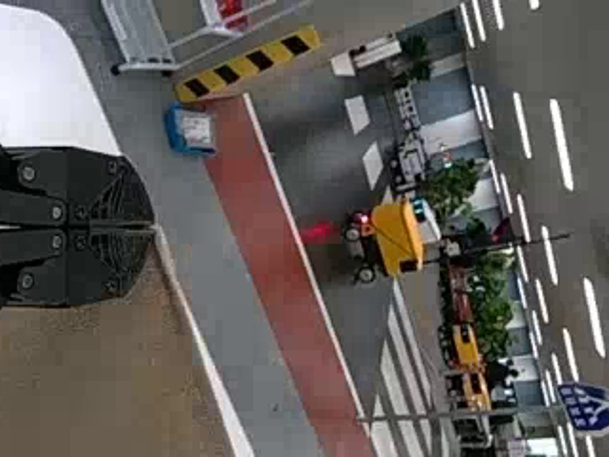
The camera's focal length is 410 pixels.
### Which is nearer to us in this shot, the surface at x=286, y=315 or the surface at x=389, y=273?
the surface at x=286, y=315

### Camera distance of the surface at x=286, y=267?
2.95 m

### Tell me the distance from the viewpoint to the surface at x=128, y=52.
1.74 m

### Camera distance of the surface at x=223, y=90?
2.25 m

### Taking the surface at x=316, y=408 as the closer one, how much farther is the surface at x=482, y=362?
6.04 m

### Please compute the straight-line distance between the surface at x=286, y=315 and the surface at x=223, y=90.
1.47 m

